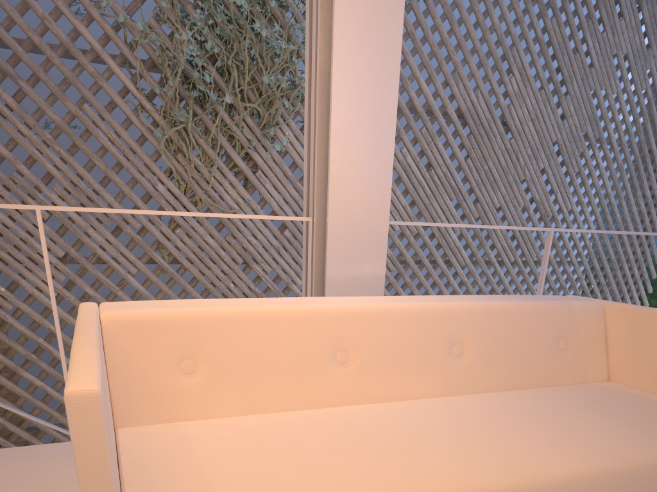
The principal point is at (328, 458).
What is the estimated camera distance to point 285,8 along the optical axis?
7.78 ft

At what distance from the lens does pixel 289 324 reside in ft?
2.65

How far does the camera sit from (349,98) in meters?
1.06

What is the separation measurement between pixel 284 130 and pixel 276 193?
0.27m

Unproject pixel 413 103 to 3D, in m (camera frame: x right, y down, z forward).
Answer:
(0.45, -1.86, 2.77)

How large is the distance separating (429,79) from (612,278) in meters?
2.10

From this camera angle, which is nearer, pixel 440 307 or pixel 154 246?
pixel 440 307

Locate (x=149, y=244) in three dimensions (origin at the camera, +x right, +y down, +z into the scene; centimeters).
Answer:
(-125, -149, 369)

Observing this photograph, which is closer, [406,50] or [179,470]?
[179,470]

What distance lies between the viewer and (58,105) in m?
3.22

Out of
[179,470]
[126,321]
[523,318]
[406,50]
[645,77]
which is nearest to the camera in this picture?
[179,470]

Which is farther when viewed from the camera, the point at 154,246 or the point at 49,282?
the point at 154,246

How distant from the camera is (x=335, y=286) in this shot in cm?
120

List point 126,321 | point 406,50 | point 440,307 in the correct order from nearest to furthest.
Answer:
point 126,321, point 440,307, point 406,50

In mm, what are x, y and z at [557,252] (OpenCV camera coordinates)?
(1583, -1422, 3653)

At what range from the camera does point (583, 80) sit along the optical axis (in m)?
3.21

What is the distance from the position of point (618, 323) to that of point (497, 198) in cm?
262

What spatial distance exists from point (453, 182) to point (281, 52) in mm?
1198

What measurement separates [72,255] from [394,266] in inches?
67.2

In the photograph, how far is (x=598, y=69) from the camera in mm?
3231

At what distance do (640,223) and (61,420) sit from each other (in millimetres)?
4157

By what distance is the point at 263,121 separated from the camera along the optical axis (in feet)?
7.95

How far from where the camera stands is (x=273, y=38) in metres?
2.34
